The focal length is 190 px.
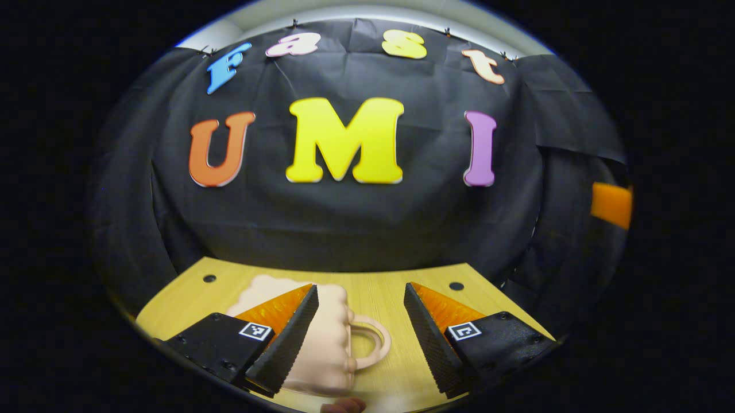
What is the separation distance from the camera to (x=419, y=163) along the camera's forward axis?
460mm

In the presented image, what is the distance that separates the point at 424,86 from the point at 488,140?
0.907 ft

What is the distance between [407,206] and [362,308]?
0.33m

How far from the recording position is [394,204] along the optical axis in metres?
0.48

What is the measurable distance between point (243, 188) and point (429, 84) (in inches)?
25.38

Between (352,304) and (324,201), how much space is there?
1.041ft

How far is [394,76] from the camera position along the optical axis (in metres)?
0.38

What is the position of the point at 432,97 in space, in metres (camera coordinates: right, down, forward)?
(0.187, -0.361, 0.404)

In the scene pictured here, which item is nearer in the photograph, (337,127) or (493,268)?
(337,127)

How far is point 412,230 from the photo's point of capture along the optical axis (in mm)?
515

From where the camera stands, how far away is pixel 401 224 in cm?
50.5

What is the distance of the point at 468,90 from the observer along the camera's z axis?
1.314ft

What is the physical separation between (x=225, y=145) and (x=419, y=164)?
0.58 metres

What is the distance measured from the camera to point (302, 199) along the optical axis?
460mm

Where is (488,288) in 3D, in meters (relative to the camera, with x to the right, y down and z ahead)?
(0.389, 0.293, 0.434)

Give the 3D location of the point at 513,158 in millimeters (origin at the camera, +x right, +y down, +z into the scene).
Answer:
(525, -205, 471)

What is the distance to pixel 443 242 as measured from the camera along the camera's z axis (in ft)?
1.79

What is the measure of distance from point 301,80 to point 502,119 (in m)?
0.67

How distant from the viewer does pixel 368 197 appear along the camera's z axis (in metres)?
0.47

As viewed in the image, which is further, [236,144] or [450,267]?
[450,267]
